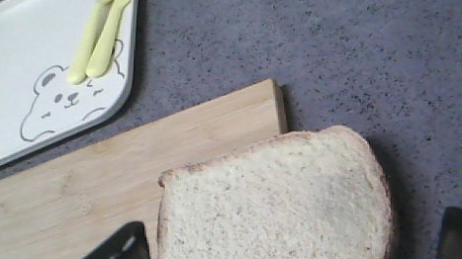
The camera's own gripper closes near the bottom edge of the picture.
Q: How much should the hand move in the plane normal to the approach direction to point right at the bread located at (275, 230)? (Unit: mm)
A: left: 11 / down: 76
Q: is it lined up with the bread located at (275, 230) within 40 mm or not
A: no
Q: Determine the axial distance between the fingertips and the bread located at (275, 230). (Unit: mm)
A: 124
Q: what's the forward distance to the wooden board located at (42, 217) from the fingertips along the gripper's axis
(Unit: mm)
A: 210
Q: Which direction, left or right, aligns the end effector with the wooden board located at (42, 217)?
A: left
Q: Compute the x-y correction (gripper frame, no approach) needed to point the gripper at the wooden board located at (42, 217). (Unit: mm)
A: left: 184 / down: 122
